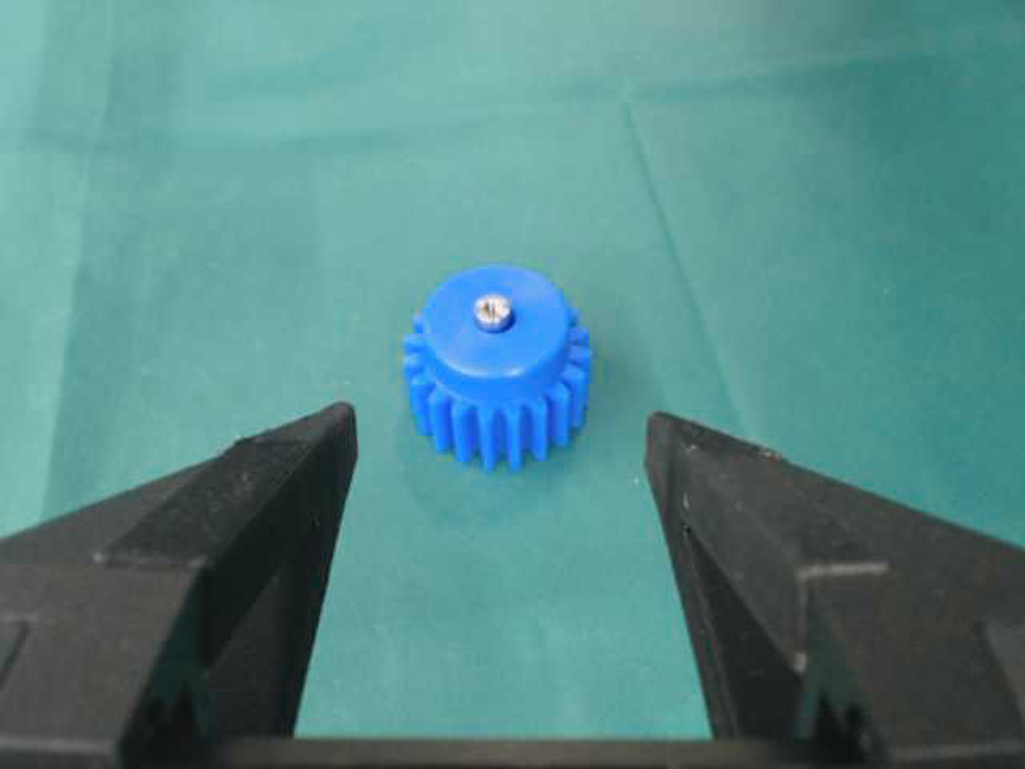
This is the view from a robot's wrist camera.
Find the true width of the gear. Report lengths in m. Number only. 0.063
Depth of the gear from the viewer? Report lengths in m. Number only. 0.332
